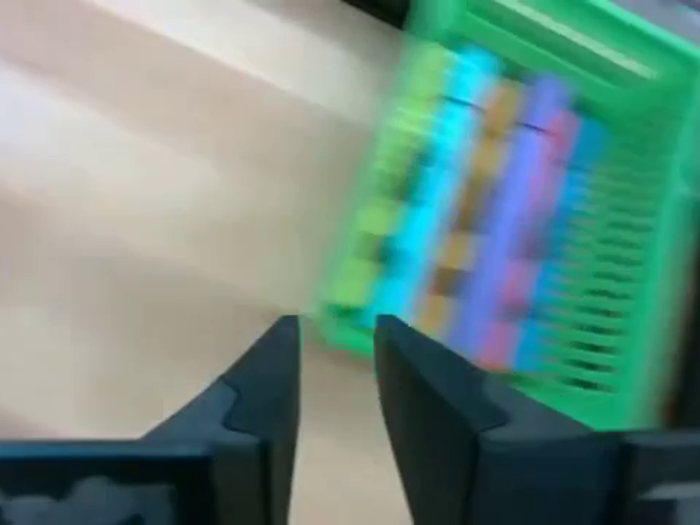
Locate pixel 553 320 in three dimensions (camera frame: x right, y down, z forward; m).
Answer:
(0.084, 0.024, 0.207)

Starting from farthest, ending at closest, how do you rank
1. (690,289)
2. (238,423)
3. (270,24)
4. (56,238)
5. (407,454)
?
(690,289) > (270,24) > (56,238) > (407,454) > (238,423)

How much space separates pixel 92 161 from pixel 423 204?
0.437ft

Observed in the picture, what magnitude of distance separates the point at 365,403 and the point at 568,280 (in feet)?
0.33

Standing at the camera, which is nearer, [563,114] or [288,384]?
[288,384]

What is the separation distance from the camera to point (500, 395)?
0.234ft

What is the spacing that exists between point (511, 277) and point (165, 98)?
0.16 metres

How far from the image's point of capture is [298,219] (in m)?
0.20

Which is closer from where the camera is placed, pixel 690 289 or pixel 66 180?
pixel 66 180

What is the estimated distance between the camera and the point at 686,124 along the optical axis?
0.640ft

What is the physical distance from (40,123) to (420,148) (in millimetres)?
153

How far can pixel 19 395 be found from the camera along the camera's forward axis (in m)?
0.17

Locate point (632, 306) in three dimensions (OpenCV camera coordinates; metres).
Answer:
(0.106, 0.017, 0.190)

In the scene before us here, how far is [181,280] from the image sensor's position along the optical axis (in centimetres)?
18.7

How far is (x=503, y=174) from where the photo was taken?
202mm

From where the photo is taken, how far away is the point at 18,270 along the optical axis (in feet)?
0.56

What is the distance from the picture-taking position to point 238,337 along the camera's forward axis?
0.19m

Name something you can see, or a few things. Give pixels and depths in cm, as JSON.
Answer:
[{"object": "green tray", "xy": [537, 219], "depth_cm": 20.9}]
